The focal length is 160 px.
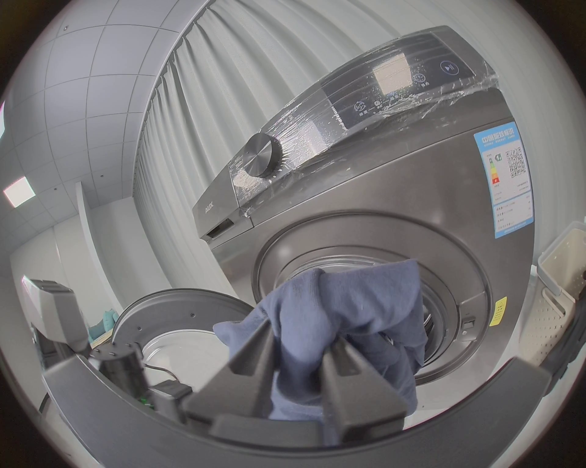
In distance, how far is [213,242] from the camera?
0.366 meters

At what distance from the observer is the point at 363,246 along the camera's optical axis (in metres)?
0.193

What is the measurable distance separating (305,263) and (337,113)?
207 millimetres

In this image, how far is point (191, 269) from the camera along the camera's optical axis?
1833 millimetres

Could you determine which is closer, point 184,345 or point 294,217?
point 294,217

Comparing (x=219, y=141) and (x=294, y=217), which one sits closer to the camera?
(x=294, y=217)

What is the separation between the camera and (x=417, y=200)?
134 millimetres

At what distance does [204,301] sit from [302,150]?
32.7 cm

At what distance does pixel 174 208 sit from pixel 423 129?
6.667 ft

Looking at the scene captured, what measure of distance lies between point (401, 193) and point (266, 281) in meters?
0.285

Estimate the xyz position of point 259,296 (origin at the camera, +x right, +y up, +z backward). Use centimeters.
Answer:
(-8.2, -15.2, -36.1)

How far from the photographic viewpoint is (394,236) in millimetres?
165

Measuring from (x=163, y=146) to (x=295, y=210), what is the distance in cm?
200.9

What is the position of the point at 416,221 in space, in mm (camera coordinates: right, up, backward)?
(130, 14, -142)

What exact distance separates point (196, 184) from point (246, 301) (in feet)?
3.731

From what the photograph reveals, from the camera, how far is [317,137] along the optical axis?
0.507 ft

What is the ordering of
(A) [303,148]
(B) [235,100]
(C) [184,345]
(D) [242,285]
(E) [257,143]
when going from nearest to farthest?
(A) [303,148]
(E) [257,143]
(C) [184,345]
(D) [242,285]
(B) [235,100]

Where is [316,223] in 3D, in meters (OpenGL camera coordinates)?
(0.031, 0.014, -0.211)

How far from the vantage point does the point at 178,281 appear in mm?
2482

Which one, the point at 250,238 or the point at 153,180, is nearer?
the point at 250,238

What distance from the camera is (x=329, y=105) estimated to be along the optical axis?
0.454 feet

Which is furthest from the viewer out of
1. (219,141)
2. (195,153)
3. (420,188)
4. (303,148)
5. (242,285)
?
(195,153)

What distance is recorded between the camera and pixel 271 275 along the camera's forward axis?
0.309m
